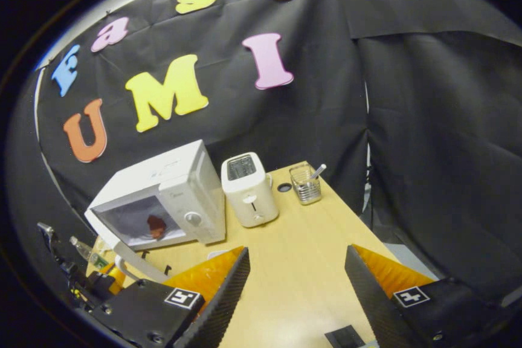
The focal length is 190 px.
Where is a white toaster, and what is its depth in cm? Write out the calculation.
Pixel: (246, 181)
Edges: (226, 197), (272, 182)
Apparent span = √((272 - 226)² + (197 - 182)²) = 48 px
Real span ≈ 12.8 cm
Distance from the camera = focal length × real span / apparent span = 190 × 12.8 / 48 = 50.7 cm
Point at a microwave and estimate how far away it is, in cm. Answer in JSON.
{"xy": [157, 208], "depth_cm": 61.8}
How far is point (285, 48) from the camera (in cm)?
66.8
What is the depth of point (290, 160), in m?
0.94
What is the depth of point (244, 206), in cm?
49.7
